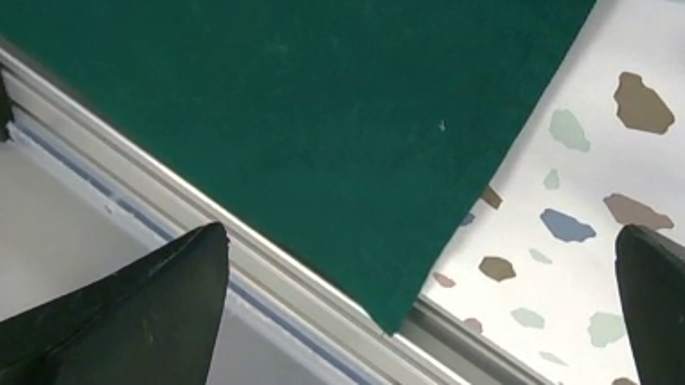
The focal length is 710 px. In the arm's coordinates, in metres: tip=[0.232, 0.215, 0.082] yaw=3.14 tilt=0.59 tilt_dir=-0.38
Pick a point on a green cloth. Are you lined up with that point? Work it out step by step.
Green cloth: at (324, 0)
Where the gripper would land: (563, 79)
Error right in the image ~ -0.081 m
Error up in the image ~ 0.005 m
Image right, in the arm's axes = (cos(yaw), sin(yaw)) = (cos(3.14), sin(3.14)) = (-1.000, 0.002)
Image up, in the arm's axes = (-sin(yaw), cos(yaw)) = (-0.002, -1.000)
Move = error right * image right + error up * image up = -0.081 * (-1.000, 0.002) + 0.005 * (-0.002, -1.000) = (0.081, -0.005) m
Target = tip + move = (0.232, 0.215) + (0.081, -0.005) = (0.313, 0.210) m
Distance to move = sqrt(0.081**2 + (-0.005)**2) = 0.081 m
Lined up (within 0.02 m)? 0.081 >= 0.02, so no
